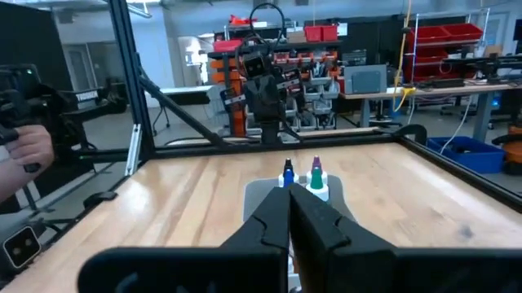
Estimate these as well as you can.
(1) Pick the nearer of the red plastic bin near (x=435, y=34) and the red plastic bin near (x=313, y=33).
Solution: The red plastic bin near (x=313, y=33) is in front.
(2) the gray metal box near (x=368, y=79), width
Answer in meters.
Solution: Around 0.22 m, I'd say.
